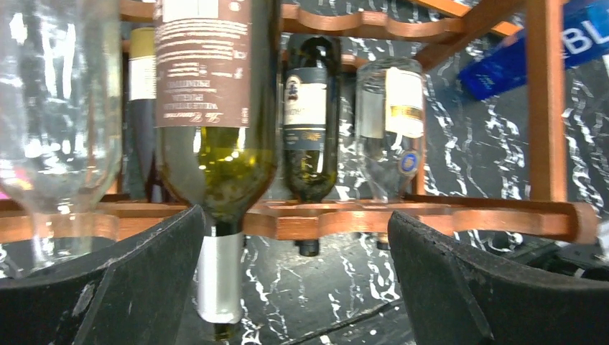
To retreat from the dark bottle at (142, 65), should a gripper at the image's centre head right or left in the picture? Format: JSON

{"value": "right"}

Say someone nudges the dark bottle at (142, 65) straight away from the middle of the picture. Would it slide left or right? Format: JSON

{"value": "left"}

Which side of the image, left or right, is farther from the wine rack at (544, 217)? Format: JSON

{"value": "left"}

